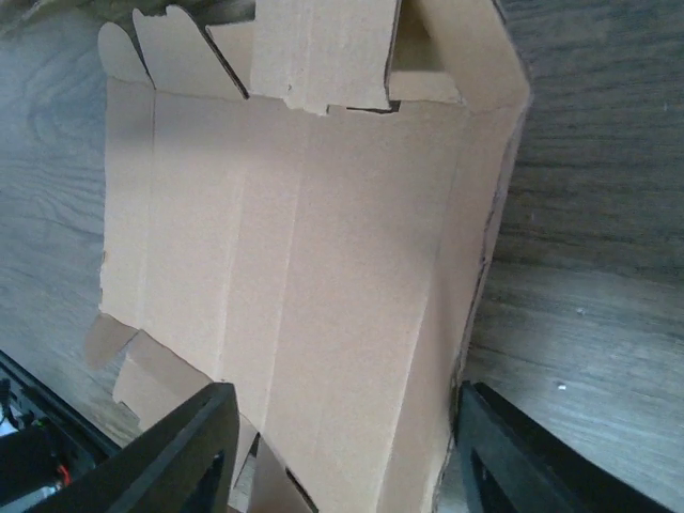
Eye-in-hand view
How far does the camera sit from pixel (595, 232) in inches?
5.3 in
How far off is pixel (602, 135) from pixel (496, 438) in inches?
4.2 in
Need depth of pixel (128, 97) from the camera. [inches]
11.5 in
Work out how far pixel (77, 94) is from the camera's viewpoint. [inches]
13.4 in
How far back from the lens is pixel (508, 270) in inches?
6.0 in
